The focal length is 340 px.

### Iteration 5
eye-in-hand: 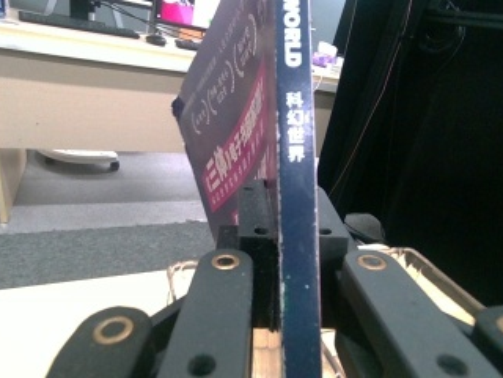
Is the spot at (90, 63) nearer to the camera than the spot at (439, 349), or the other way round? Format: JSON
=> {"value": "spot at (439, 349)"}

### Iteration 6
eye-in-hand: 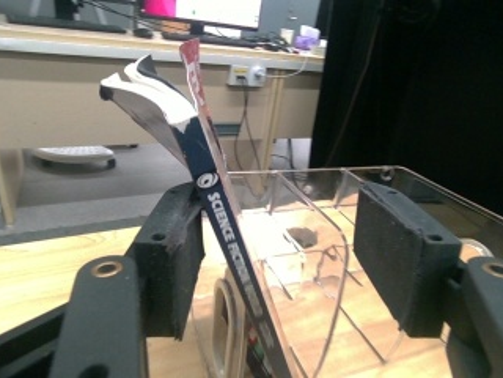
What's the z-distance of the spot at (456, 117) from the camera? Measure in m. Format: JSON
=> {"value_m": 1.325}
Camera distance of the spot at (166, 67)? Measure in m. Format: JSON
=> {"value_m": 1.375}
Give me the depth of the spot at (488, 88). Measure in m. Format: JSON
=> {"value_m": 1.205}
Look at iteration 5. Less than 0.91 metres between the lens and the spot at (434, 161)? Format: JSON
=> {"value": false}
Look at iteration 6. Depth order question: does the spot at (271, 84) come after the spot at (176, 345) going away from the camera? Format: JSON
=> {"value": true}
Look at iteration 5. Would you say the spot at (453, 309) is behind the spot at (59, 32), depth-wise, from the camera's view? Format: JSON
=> {"value": false}
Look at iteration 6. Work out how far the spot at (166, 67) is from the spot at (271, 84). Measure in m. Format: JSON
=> {"value_m": 0.509}
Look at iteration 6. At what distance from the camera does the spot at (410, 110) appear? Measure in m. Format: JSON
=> {"value_m": 1.506}
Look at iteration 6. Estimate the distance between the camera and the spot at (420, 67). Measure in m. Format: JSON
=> {"value_m": 1.430}
